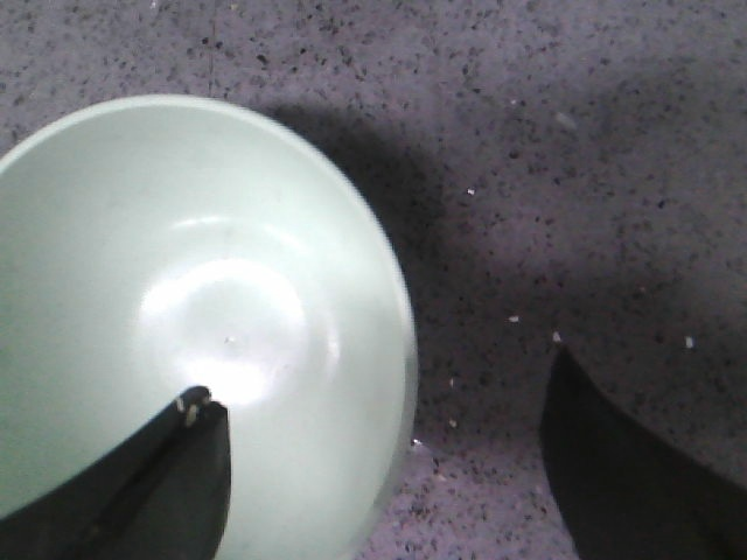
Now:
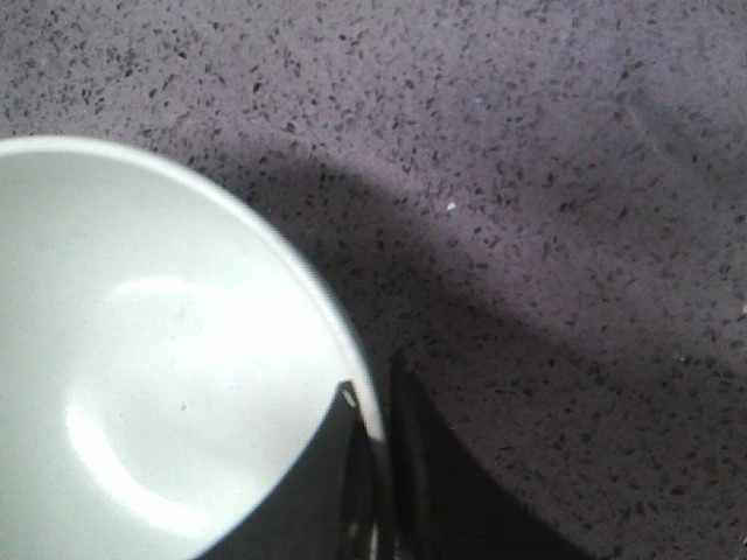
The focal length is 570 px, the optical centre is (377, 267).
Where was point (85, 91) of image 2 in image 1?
out of view
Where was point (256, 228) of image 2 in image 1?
moved
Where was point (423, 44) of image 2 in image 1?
out of view
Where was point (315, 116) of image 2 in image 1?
out of view
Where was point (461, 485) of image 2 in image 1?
on the gripper
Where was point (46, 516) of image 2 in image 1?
out of view
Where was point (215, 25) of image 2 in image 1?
out of view
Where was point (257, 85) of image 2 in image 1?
out of view
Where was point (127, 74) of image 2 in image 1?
out of view
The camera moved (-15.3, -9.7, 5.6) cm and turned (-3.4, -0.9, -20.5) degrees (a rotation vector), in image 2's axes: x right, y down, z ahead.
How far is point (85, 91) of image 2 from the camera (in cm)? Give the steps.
Match in image 1: out of view, so can't triangulate
Depth ≈ 17.5 cm
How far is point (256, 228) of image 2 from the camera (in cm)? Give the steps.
Match in image 1: it moved, so can't triangulate
Depth ≈ 11.2 cm
